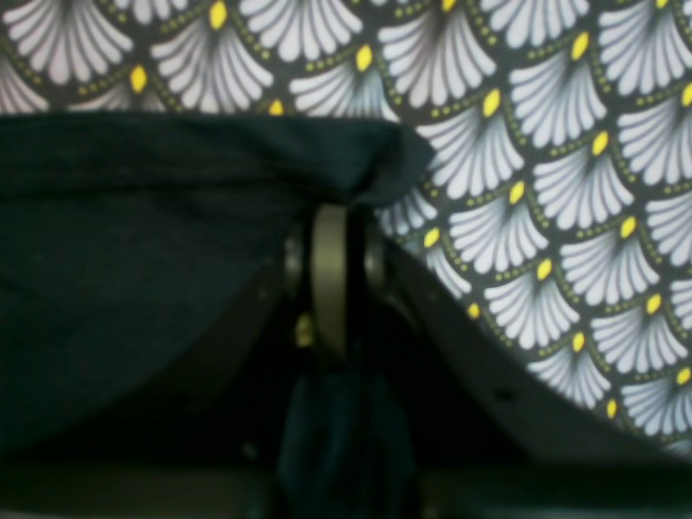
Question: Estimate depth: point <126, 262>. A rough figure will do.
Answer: 112 mm.

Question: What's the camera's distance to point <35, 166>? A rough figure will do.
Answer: 105 mm.

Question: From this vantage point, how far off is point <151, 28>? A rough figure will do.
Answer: 102 mm.

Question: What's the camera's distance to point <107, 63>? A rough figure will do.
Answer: 103 mm.

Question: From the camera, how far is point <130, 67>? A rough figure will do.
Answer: 104 mm.

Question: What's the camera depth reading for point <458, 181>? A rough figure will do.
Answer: 116 mm.

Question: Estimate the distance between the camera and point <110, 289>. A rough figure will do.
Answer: 113 mm.

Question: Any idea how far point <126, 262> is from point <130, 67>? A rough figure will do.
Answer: 52 mm.

